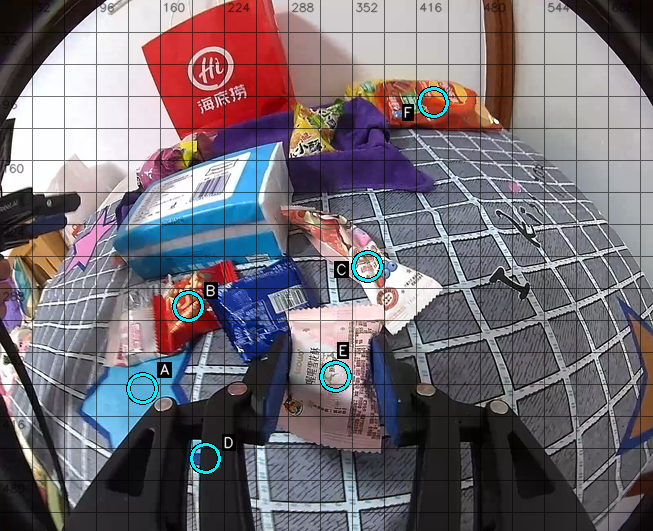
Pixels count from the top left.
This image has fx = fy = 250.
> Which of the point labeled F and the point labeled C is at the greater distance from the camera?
The point labeled F
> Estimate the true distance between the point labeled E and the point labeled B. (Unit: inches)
Roughly 4.0 in
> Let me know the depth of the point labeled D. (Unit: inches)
Roughly 1.7 in
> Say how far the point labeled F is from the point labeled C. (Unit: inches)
Roughly 12.1 in
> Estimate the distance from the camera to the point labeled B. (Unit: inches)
Roughly 5.5 in
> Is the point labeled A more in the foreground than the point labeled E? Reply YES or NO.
NO
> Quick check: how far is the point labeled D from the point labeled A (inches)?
Roughly 5.2 in
